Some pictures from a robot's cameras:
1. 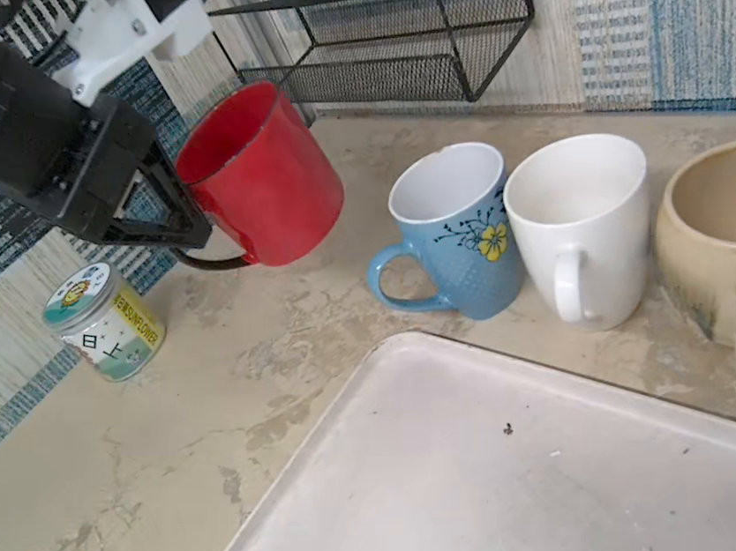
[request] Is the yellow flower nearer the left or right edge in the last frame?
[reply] right
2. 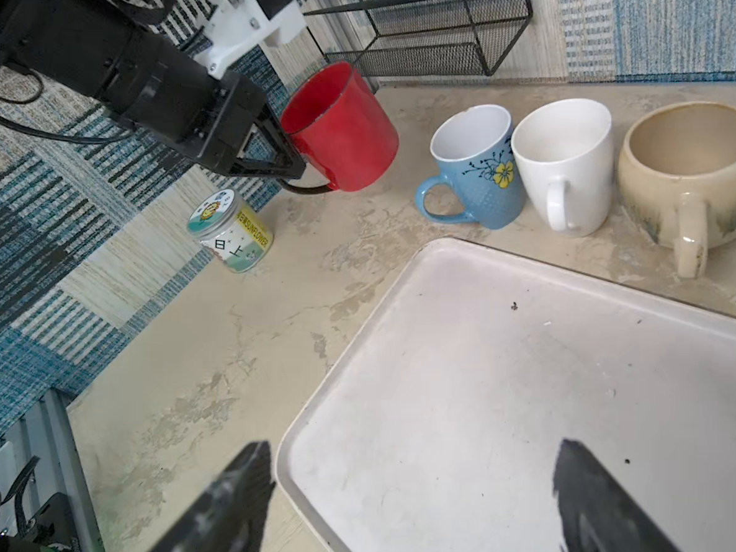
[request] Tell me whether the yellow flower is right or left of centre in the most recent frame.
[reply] right
